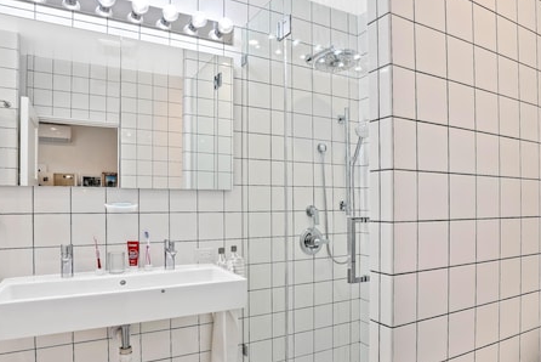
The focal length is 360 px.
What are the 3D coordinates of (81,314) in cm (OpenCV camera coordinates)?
(-74, 52, 137)

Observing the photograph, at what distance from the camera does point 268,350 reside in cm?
192

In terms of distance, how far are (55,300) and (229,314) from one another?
89 centimetres

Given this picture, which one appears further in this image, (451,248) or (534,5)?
(534,5)

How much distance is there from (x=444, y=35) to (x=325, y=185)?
724mm

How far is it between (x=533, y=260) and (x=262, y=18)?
175cm

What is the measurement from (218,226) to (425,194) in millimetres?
1218

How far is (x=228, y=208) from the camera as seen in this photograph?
6.88 feet

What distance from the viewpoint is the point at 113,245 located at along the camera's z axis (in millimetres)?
1777

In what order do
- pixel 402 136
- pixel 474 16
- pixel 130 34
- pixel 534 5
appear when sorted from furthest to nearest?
1. pixel 130 34
2. pixel 534 5
3. pixel 474 16
4. pixel 402 136

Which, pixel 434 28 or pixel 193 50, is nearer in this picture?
pixel 434 28

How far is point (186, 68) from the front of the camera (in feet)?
6.60

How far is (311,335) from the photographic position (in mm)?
1732

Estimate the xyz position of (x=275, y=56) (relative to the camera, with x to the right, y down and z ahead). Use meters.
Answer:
(0.02, -0.64, 1.95)

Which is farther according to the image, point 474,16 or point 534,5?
point 534,5

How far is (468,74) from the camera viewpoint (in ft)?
4.26

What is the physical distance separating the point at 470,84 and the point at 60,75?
174 centimetres

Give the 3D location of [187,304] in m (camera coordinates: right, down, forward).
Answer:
(-0.37, 0.54, 1.56)

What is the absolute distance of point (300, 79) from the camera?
181 centimetres

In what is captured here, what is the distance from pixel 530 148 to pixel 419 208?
2.36 ft

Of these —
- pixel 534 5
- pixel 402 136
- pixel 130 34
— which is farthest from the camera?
pixel 130 34

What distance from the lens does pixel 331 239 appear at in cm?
163

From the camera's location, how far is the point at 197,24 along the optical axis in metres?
2.02
